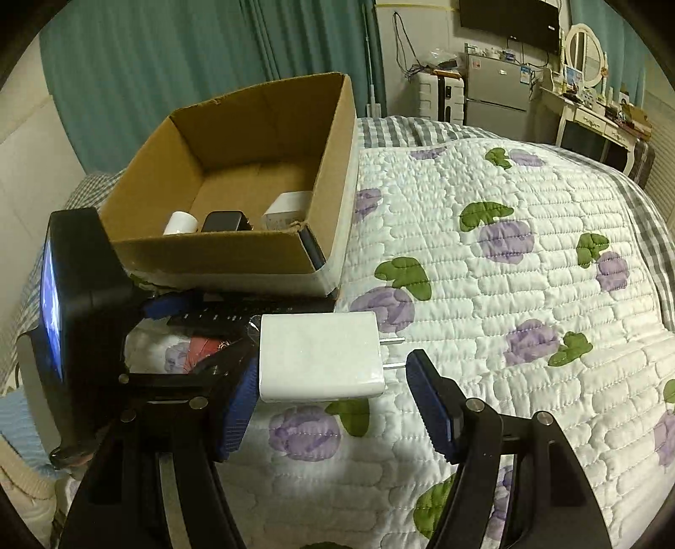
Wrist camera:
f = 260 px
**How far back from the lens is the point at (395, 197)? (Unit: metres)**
About 0.236 metres from the camera.

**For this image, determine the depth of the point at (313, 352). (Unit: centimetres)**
10.9 centimetres.

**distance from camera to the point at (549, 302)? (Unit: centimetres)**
14.7 centimetres from the camera.

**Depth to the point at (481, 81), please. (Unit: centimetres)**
The camera is 94.7 centimetres from the point at (481, 81).

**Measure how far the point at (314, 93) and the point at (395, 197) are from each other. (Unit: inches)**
~5.2 inches

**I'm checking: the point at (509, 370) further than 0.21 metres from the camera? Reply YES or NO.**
NO

